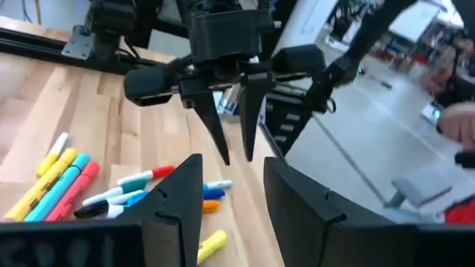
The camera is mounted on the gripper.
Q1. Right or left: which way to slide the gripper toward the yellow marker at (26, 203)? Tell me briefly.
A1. Left, I think.

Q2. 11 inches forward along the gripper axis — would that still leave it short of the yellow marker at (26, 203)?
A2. Nope.

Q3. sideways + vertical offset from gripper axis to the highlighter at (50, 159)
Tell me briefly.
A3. The gripper should go 8.9 inches left and 4.5 inches down.

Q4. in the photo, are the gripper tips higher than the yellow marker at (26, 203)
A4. Yep.

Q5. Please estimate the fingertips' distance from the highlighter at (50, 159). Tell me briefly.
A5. About 13.2 inches.

